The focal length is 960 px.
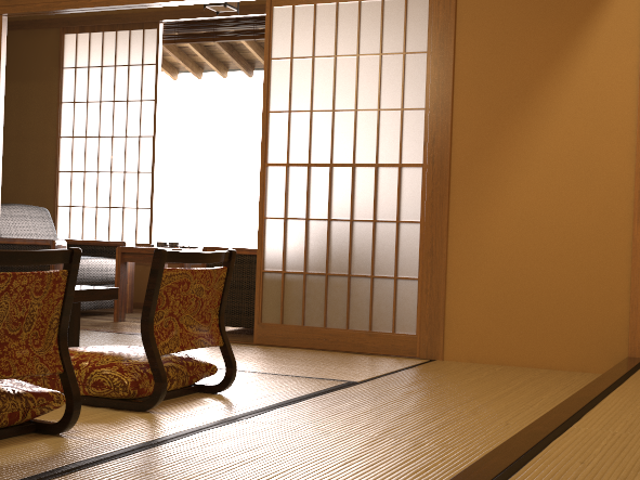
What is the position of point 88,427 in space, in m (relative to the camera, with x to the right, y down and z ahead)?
(-0.70, 0.57, 2.95)

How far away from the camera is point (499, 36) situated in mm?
4778

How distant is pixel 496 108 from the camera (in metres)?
4.78

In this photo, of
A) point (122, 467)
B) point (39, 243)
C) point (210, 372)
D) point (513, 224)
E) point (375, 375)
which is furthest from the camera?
point (39, 243)

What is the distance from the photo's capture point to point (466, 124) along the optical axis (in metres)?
4.85

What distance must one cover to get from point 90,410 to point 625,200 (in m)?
2.65

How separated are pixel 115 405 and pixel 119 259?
327cm

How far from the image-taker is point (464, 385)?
404 centimetres

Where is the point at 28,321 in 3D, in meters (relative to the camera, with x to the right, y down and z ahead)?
(-0.80, 0.22, 2.69)

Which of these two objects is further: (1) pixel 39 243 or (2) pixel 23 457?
(1) pixel 39 243

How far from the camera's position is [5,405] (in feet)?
8.98

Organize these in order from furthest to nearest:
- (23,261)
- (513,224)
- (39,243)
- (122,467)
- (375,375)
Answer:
(39,243) > (513,224) > (375,375) > (23,261) > (122,467)

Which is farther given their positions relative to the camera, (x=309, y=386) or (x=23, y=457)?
(x=309, y=386)

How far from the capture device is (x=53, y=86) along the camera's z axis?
817 cm

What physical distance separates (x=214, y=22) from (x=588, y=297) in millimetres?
4160

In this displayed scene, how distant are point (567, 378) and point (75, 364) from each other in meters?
2.22

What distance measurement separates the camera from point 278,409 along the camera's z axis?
3341 mm

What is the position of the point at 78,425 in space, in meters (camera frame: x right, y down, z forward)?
(-0.74, 0.57, 2.99)

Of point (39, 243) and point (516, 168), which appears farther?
point (39, 243)

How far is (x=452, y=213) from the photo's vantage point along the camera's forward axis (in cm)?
487

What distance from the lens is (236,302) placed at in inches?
229

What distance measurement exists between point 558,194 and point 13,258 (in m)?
2.86

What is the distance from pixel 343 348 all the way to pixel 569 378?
1.30m
